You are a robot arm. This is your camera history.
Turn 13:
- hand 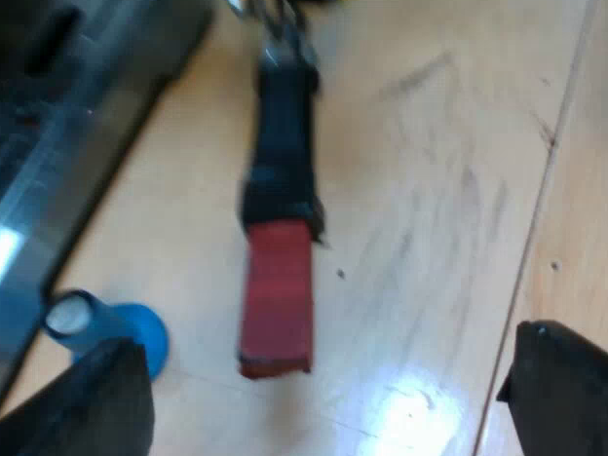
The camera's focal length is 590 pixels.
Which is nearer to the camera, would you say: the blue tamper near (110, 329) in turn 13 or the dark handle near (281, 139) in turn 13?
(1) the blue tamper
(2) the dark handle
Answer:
2
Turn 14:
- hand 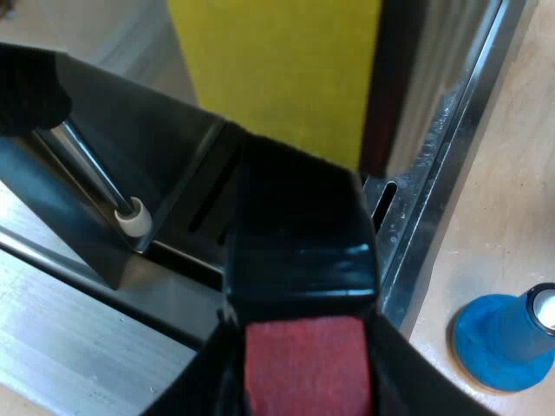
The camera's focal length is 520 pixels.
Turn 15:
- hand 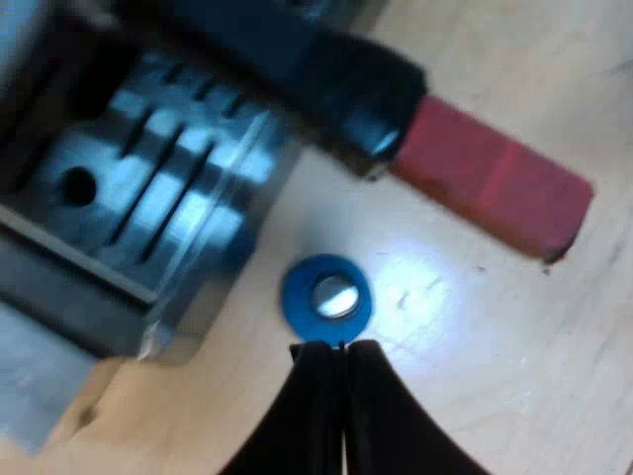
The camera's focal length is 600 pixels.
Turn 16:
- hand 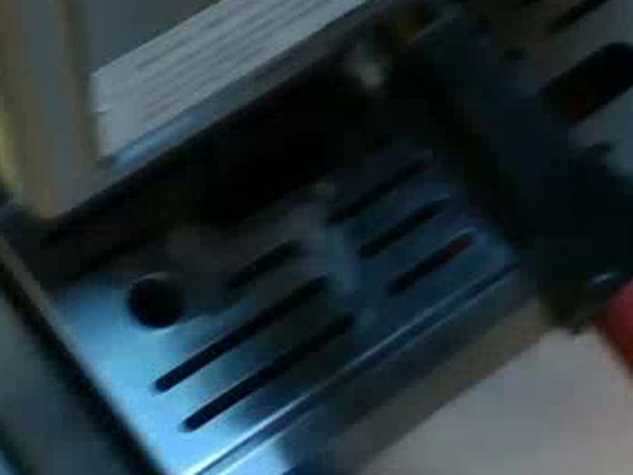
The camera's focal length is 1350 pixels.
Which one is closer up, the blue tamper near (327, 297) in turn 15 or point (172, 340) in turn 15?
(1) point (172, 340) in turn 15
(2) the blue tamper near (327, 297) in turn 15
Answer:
1
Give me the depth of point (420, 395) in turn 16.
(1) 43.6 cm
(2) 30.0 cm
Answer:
1
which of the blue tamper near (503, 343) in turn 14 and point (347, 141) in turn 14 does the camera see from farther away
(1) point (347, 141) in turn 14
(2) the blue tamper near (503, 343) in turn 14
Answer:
2
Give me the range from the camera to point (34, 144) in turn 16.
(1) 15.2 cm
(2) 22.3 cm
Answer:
2
